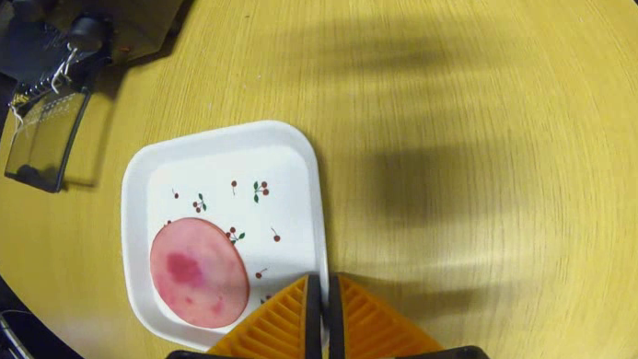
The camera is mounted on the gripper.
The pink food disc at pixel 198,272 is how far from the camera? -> about 179 millimeters
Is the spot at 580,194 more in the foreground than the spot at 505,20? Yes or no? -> yes
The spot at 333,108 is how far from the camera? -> about 178 millimeters
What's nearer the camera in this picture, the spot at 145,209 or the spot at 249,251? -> the spot at 249,251
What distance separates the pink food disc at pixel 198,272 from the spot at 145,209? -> about 73 millimeters
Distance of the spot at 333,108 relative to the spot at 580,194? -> about 165 millimeters
